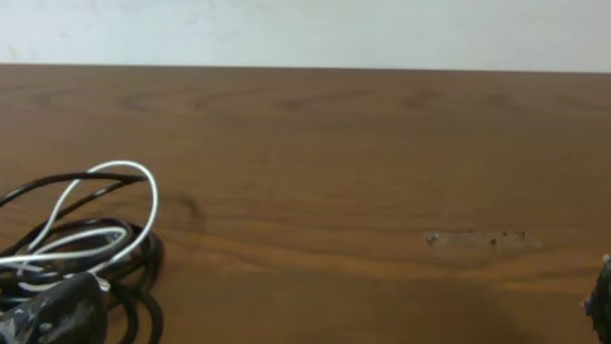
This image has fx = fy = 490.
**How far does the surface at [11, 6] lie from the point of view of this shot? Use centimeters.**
65.7 centimeters.

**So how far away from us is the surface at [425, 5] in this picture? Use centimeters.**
55.2 centimeters.

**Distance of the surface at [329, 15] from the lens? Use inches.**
22.8 inches.

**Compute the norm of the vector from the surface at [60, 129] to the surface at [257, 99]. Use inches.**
8.3 inches.

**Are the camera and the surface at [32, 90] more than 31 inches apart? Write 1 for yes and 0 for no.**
0

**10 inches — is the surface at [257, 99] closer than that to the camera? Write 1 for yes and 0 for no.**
0

